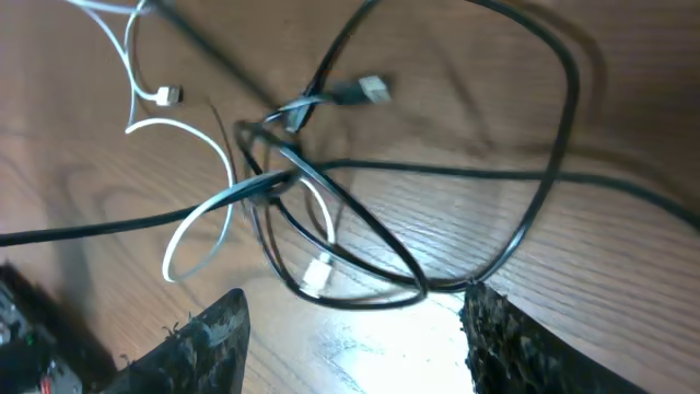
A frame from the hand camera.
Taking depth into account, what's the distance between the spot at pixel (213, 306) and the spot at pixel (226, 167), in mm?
208 millimeters.
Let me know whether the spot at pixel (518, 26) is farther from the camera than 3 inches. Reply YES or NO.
YES.
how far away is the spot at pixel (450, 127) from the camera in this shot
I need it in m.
0.190 meters.
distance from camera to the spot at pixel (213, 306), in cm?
8.3 centimeters.
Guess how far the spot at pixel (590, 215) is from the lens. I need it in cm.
15.9 centimeters.
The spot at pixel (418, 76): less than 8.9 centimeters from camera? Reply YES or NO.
NO.
